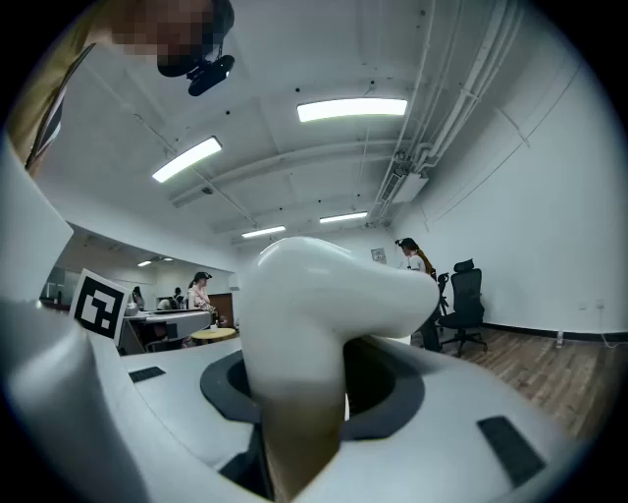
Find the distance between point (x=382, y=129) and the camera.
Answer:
198.3 cm.
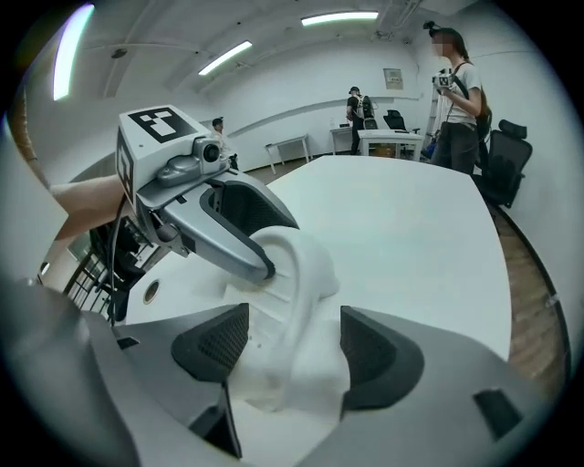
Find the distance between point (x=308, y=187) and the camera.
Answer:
34.9 cm.
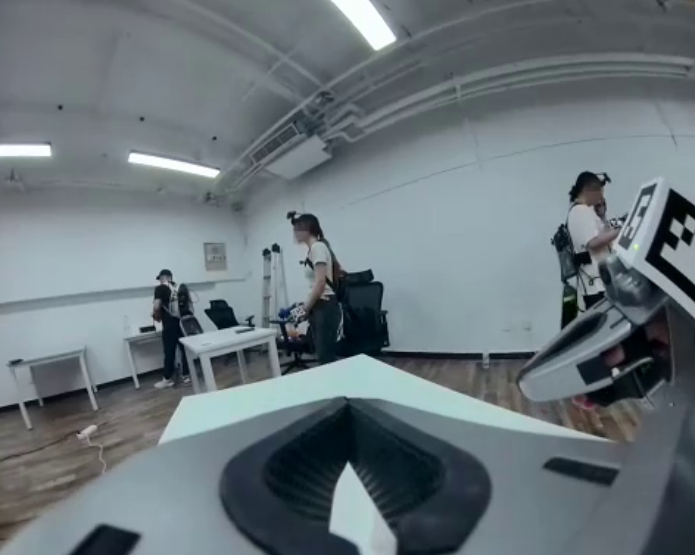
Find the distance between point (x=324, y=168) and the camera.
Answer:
339.4 cm.
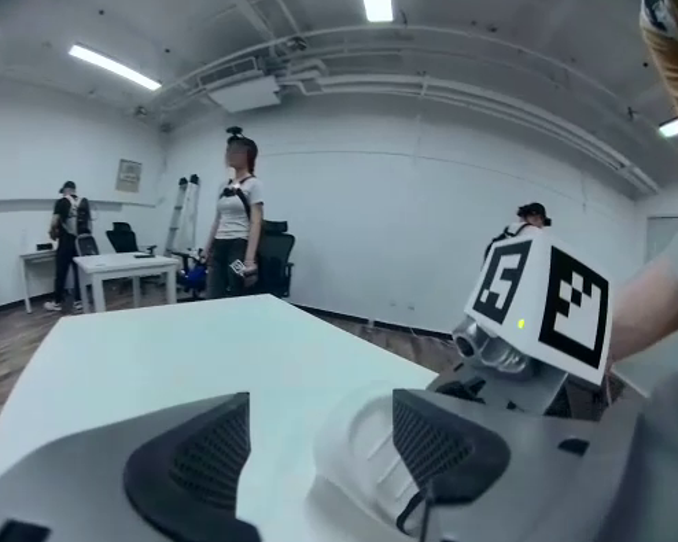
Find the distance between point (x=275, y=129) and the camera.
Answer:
271.3 cm.
